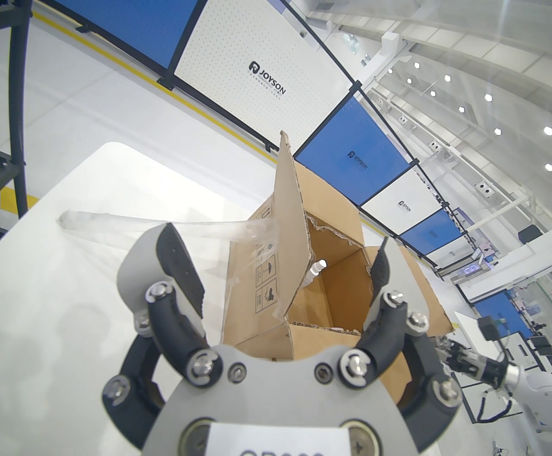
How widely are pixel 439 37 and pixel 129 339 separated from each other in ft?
25.71

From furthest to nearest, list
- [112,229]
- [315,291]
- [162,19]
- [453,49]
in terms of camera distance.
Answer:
[453,49] > [162,19] > [315,291] > [112,229]

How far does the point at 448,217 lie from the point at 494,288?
8.658ft

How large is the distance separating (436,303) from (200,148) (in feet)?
5.92

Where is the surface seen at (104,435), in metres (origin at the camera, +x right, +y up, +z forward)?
(-0.186, -0.223, 0.201)

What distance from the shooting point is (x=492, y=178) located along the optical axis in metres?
4.93

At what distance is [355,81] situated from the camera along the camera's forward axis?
2003mm

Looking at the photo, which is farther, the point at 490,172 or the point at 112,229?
the point at 490,172

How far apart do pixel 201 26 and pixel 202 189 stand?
1971mm

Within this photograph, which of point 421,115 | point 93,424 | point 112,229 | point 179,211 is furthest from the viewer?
point 421,115

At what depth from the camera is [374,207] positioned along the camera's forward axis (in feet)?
10.84

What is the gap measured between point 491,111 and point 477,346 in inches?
250.31

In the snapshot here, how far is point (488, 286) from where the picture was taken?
14.335ft

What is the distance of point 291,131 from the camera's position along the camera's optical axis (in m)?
2.36

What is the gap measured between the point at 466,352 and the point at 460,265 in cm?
536.3

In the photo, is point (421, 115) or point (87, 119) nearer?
point (87, 119)

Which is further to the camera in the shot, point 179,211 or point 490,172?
point 490,172

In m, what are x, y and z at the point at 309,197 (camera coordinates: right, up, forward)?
(0.073, 0.067, 0.453)

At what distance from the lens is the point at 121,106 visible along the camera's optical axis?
1.40 metres

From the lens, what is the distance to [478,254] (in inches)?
160.04

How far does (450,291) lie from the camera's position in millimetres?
4316

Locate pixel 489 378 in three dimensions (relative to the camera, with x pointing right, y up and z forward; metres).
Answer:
(0.455, -0.323, 0.378)

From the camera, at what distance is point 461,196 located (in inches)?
197.82
